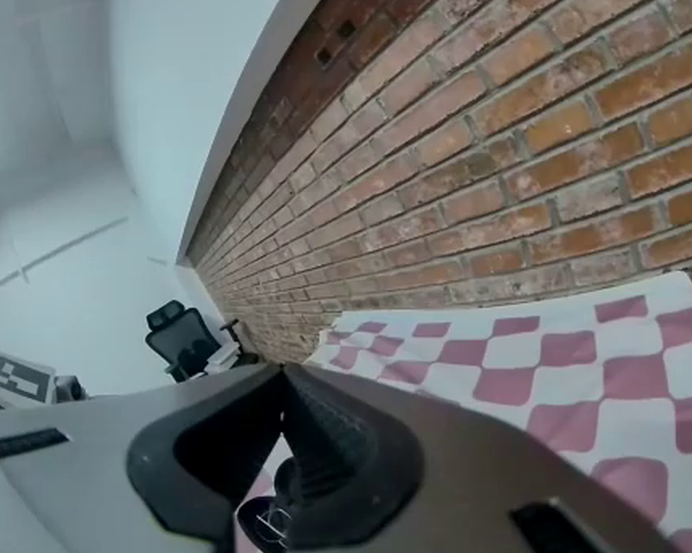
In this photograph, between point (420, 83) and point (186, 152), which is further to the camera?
point (186, 152)

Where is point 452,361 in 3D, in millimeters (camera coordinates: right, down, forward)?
(190, 150, 425)

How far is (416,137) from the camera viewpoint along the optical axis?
0.41 m

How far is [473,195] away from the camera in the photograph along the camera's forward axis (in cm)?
41.3

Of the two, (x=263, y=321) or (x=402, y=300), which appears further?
(x=263, y=321)

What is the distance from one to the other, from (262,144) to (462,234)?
603mm

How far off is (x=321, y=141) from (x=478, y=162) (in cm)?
34.4

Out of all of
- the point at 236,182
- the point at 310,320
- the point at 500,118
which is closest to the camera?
the point at 500,118

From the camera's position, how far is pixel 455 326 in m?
0.51

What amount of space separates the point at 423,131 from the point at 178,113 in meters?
0.79

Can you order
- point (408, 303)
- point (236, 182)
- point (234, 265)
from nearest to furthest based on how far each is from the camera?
point (408, 303) < point (236, 182) < point (234, 265)

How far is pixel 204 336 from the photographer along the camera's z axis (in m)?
1.85

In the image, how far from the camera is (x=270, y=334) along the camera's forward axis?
151.5 cm

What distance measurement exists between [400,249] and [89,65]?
2.56 m

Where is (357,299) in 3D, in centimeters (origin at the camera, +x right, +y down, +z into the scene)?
(3.6, 7.0, 76.6)

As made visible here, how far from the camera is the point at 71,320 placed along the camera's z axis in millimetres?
1395

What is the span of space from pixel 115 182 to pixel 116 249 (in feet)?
2.42

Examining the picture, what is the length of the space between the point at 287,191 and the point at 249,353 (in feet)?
4.74

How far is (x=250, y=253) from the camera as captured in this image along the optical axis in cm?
108.1

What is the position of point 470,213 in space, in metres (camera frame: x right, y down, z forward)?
(0.232, -0.110, 0.434)

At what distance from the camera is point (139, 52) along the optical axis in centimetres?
52.2

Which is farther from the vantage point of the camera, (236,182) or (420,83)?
(236,182)

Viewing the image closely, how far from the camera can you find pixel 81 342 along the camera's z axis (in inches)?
56.79
